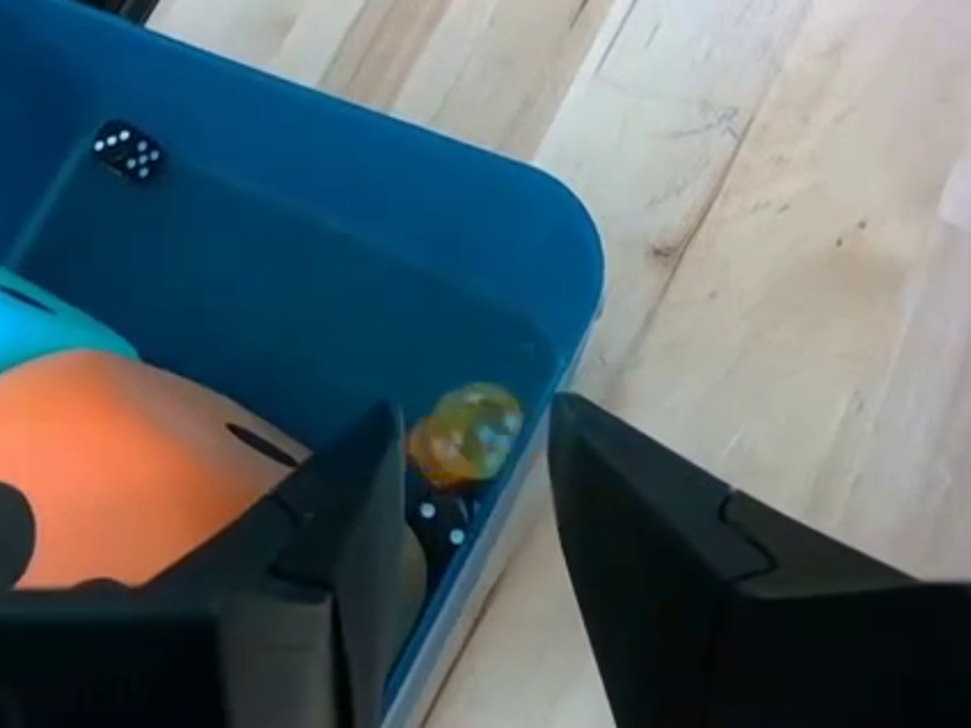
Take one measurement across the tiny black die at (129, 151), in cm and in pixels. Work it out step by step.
True size ≈ 1.9 cm
Opposite edges: (99, 131), (156, 169)
Apparent size = sqrt((156 - 99)^2 + (169 - 131)^2) = 69 px
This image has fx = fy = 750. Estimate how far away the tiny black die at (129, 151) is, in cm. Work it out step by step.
Depth = focal length * true size / apparent size = 750 * 1.9 / 69 = 20.7 cm
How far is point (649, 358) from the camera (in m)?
0.174
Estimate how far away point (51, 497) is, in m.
0.112
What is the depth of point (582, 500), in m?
0.089
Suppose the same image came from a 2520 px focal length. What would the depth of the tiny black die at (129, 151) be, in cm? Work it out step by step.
Depth = focal length * true size / apparent size = 2520 * 1.9 / 69 = 69.4 cm
